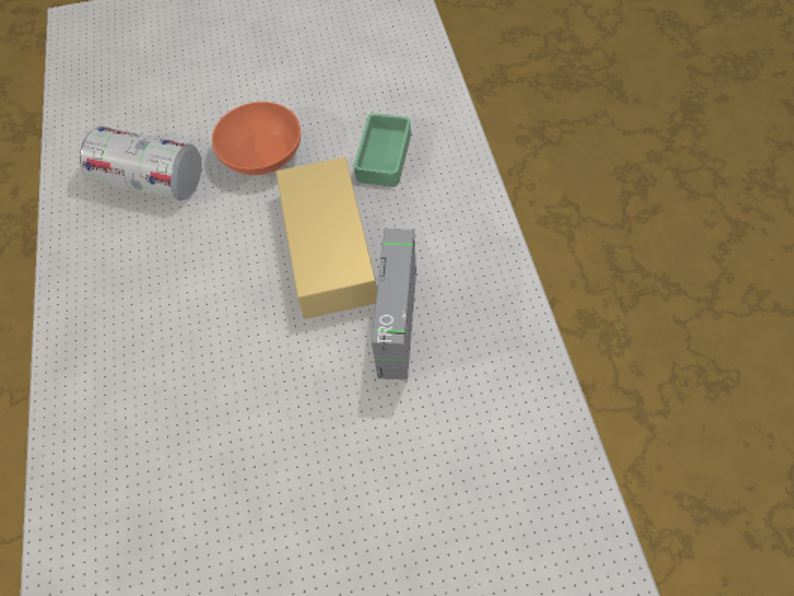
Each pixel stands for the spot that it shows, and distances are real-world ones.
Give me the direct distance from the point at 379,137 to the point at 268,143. 13.6 centimeters
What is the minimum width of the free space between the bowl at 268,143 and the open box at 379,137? 6.9 centimeters
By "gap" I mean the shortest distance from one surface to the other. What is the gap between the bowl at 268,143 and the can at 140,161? 1.7 centimeters
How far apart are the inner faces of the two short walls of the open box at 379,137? 8.2 centimeters
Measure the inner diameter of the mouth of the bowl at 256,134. 10.0 centimeters
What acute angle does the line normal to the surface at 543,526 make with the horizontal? 90 deg
